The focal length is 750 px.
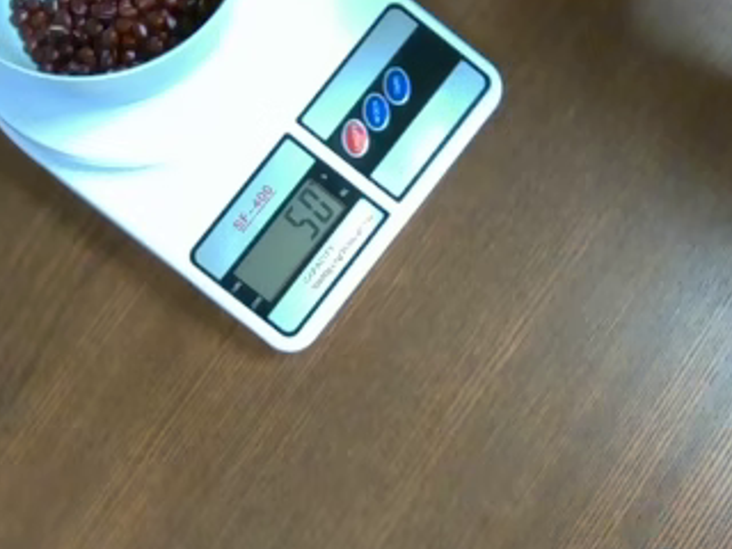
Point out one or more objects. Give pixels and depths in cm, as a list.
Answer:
- scale (339, 177): 31.8 cm

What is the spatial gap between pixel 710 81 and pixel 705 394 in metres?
0.140

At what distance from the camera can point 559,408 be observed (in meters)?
0.324

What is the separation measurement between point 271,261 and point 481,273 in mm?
93

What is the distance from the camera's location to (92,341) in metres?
0.319

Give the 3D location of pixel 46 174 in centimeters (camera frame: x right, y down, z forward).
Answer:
(-14.7, -4.6, 33.3)

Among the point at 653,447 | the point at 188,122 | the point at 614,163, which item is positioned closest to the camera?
the point at 188,122

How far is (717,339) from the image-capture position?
1.091 ft

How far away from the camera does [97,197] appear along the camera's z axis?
0.305 meters

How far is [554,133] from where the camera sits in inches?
13.62

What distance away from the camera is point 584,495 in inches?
12.49

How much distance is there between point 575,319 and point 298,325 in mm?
120

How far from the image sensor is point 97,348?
1.045 ft

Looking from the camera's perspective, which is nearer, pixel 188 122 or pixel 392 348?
pixel 188 122

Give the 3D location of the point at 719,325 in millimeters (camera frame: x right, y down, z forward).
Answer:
(151, 23, 334)

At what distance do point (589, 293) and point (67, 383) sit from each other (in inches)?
9.13

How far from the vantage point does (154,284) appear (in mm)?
325
